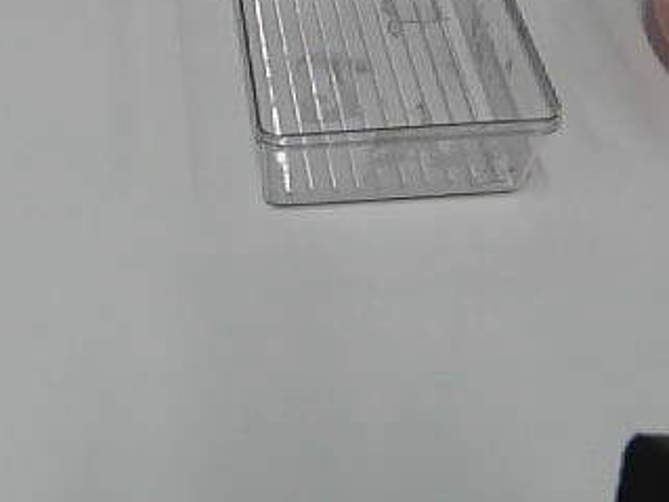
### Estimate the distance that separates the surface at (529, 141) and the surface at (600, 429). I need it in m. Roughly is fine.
0.13 metres

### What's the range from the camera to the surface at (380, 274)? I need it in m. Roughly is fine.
0.46 metres

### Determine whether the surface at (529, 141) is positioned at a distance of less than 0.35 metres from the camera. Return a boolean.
false

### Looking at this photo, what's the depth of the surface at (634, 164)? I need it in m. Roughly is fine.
0.52 metres

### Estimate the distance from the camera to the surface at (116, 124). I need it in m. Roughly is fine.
0.51 metres

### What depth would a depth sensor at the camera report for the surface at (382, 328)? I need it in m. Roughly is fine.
0.44 metres

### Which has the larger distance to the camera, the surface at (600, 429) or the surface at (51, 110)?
the surface at (51, 110)

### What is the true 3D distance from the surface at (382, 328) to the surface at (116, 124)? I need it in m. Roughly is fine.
0.17 metres

